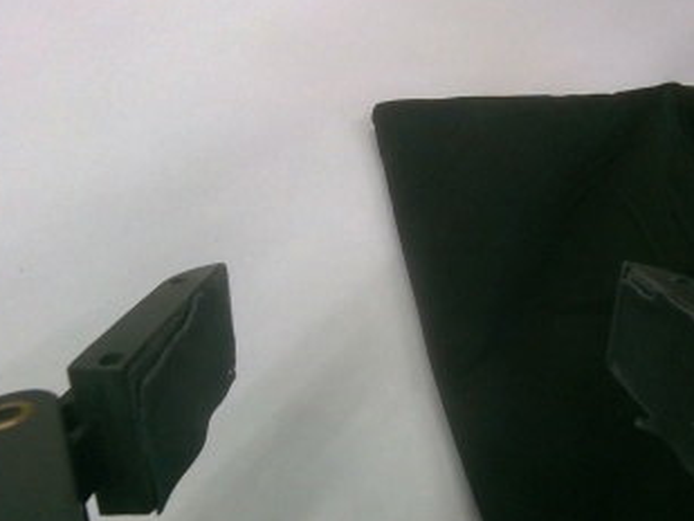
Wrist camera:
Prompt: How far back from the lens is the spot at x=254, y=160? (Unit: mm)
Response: ~204 mm

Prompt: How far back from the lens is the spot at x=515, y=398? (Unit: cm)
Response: ~16.1 cm

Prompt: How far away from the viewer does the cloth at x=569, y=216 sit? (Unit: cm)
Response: ~20.7 cm

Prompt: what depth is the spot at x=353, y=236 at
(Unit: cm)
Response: ~19.0 cm

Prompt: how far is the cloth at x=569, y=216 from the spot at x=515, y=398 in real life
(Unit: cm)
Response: ~8.9 cm

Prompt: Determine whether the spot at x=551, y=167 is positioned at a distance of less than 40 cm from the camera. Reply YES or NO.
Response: YES

